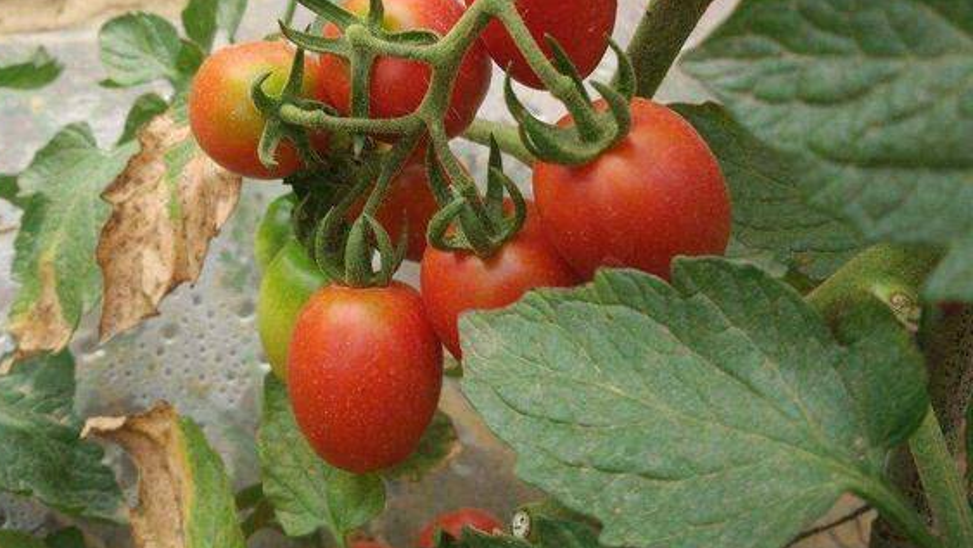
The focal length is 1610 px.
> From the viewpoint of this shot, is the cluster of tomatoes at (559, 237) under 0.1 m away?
no
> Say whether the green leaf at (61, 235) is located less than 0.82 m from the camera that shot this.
yes
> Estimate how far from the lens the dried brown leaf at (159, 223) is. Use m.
0.358
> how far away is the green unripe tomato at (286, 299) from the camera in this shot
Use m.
0.362
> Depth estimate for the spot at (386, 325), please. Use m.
0.308
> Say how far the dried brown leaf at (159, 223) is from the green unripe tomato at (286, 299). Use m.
0.033
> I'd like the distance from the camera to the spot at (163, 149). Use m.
0.371
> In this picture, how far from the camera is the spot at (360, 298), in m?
0.310
